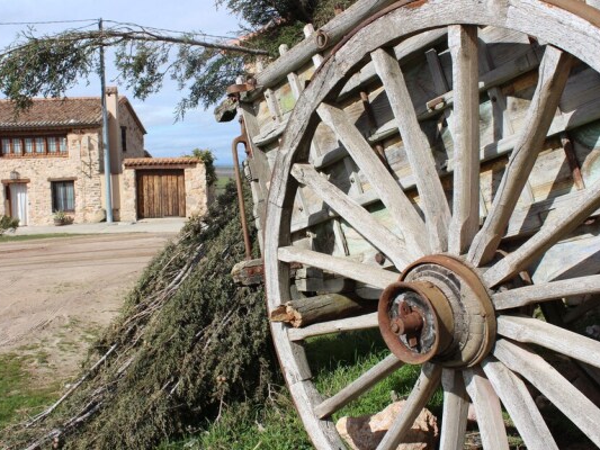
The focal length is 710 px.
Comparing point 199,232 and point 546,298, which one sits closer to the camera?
point 546,298

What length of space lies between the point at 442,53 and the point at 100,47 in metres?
8.01

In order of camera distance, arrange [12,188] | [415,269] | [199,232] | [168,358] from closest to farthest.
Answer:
1. [415,269]
2. [168,358]
3. [199,232]
4. [12,188]

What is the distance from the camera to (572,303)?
4230mm

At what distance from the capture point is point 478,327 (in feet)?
7.79

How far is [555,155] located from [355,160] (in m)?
0.79

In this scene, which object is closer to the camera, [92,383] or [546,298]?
[546,298]

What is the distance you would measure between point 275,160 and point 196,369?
5.85ft

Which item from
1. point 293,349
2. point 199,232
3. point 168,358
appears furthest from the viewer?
point 199,232

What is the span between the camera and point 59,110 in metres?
29.9

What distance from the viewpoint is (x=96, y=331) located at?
7.76 meters

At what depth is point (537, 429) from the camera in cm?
227

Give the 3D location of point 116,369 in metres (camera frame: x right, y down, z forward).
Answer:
(-1.24, 0.98, 4.75)

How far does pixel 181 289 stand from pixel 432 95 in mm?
2771

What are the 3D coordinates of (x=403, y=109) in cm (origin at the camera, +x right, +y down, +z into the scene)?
(38, -43, 263)

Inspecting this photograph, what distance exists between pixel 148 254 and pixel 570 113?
11.6 meters

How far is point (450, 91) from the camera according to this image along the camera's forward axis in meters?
2.71

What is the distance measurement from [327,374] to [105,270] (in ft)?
23.6

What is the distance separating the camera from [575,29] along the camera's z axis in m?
1.93

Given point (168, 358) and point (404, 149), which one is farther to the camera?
point (168, 358)

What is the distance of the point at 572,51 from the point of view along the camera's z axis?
1.95 metres

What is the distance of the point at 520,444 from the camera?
141 inches

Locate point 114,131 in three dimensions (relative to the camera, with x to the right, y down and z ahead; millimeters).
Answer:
(-8081, -4089, 30552)
